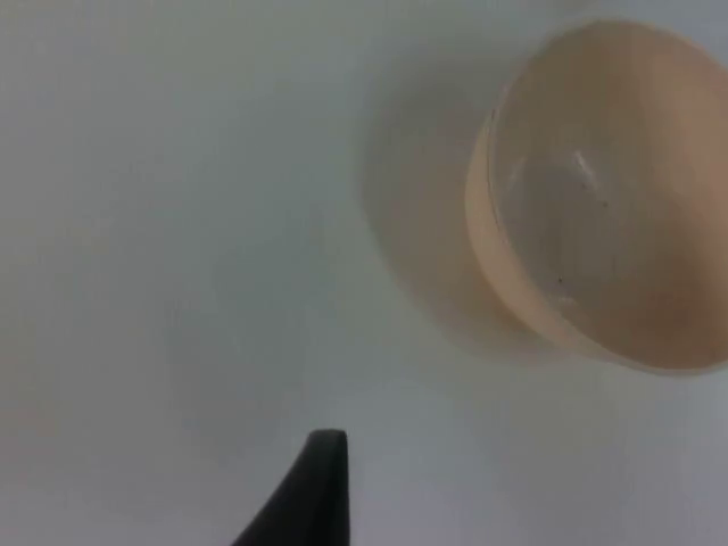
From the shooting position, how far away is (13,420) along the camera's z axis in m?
0.25

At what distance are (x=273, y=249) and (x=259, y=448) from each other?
0.266ft

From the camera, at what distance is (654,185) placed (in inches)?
12.97

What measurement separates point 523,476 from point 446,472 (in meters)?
0.04

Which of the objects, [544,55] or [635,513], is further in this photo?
[635,513]

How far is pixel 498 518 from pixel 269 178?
0.577 ft

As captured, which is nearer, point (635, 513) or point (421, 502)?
point (421, 502)

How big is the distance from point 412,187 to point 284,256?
6.8cm

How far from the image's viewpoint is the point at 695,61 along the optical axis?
0.29 metres

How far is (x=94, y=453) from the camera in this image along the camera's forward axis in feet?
0.84

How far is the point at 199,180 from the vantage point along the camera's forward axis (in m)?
0.29

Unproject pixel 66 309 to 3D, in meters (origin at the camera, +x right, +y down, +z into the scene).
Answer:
(-0.113, 0.009, 0.262)

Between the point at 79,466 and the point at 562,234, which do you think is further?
the point at 562,234

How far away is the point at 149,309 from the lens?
0.892 feet

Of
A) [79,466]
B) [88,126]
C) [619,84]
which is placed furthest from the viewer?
[619,84]

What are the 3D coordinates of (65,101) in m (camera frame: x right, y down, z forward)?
(-0.120, -0.073, 0.278)

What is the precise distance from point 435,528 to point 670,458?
0.411 ft

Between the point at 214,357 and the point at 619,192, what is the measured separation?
0.20 m

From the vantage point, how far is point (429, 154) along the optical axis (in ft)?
1.06

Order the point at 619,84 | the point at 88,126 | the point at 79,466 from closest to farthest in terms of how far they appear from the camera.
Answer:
1. the point at 79,466
2. the point at 88,126
3. the point at 619,84

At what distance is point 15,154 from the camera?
0.879 feet

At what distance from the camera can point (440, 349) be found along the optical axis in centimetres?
30.8

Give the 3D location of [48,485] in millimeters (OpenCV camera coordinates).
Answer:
(-113, 70, 249)
